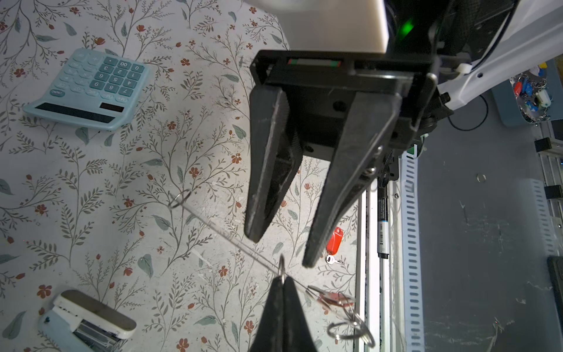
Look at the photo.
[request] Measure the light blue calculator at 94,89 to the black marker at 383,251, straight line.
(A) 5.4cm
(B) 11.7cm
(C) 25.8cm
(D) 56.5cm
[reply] (D)
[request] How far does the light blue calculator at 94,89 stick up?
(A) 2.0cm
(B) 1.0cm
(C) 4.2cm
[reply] (C)
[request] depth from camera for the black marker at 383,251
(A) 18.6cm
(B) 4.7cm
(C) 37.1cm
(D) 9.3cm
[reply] (C)
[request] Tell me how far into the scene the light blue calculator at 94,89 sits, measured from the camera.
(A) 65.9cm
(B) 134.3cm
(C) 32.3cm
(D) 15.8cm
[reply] (C)
